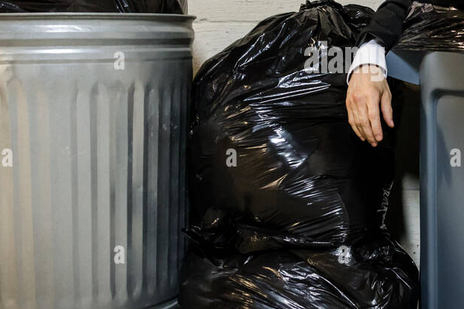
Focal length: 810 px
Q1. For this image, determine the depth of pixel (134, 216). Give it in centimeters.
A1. 165.1 cm

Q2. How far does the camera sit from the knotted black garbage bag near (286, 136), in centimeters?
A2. 164.4 cm

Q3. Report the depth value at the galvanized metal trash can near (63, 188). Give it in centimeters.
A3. 157.4 cm

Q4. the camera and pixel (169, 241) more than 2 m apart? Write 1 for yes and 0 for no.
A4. 0

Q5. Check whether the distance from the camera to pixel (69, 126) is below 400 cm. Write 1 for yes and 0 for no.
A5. 1

